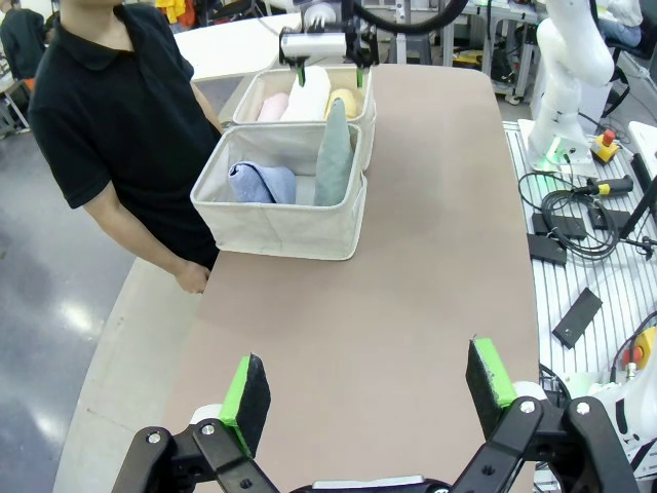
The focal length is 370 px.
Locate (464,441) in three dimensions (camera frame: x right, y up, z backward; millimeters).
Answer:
(104, -136, -234)

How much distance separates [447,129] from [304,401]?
34.0cm

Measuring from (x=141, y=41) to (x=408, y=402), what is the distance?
36.9cm

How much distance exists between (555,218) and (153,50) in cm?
43.2

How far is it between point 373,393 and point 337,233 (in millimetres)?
133

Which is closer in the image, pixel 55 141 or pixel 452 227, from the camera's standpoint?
pixel 55 141

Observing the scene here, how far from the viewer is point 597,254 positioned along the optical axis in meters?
0.315

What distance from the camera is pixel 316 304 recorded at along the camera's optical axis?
1.037 ft

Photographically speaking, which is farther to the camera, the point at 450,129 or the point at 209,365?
the point at 450,129

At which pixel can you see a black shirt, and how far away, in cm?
(114, 135), 27.7 cm

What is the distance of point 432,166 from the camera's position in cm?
38.2

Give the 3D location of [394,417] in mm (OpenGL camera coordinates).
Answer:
(54, -120, -253)

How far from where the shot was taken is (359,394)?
0.267 meters

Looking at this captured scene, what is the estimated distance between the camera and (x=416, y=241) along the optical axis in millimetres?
336

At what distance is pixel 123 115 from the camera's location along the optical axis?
0.893 feet

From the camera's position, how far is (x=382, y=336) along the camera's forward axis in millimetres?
292

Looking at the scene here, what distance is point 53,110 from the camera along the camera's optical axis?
0.227m
